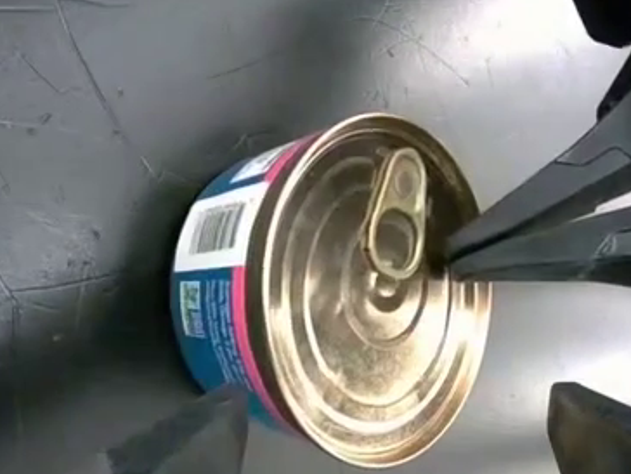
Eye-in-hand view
Operator: How would the gripper need to translate, in its own coordinates, for its tips to touch the can at 328,318? Answer in centimetres.
Robot: 1.5 centimetres to the left, 0.7 centimetres up and 2.9 centimetres forward to get there.
